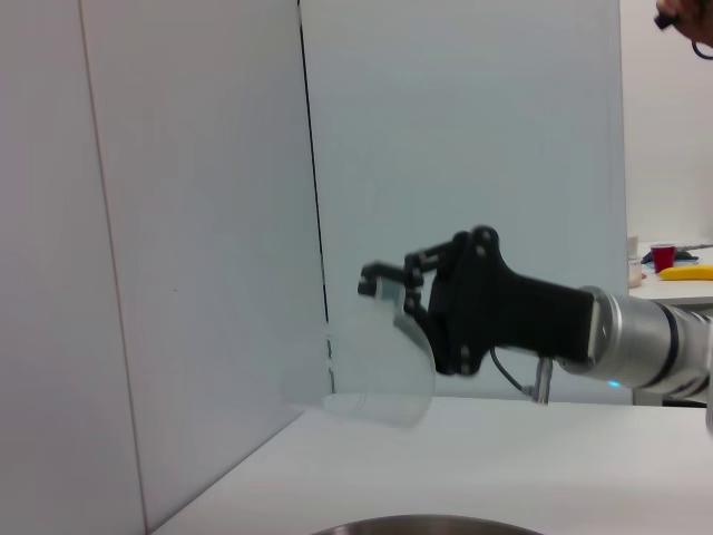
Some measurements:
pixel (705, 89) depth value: 95.1 in
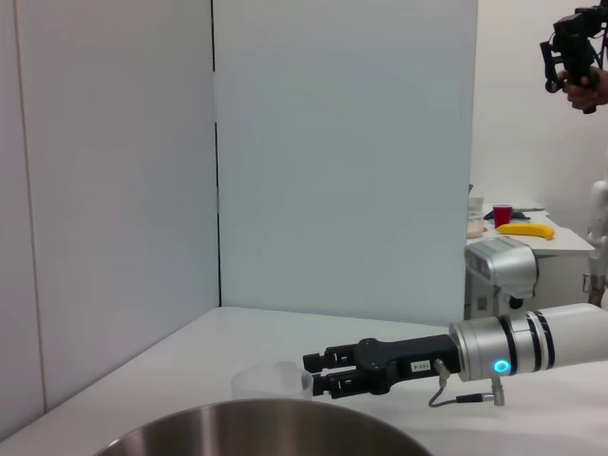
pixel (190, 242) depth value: 34.8 in
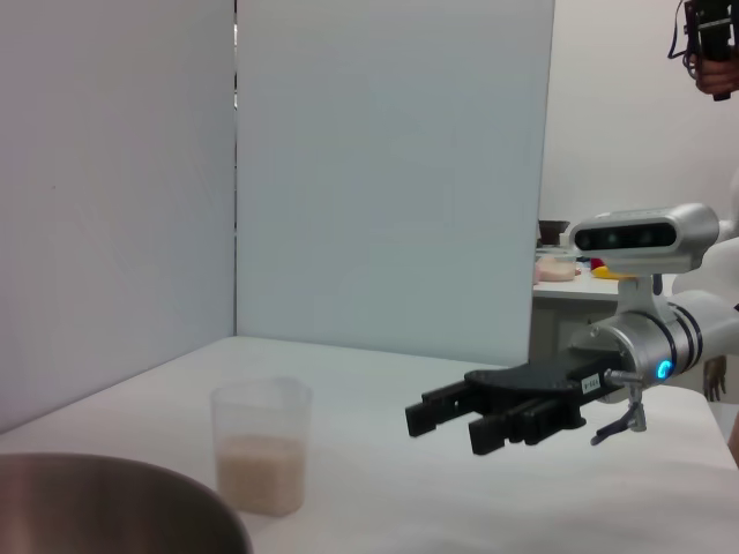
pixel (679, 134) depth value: 98.6 in
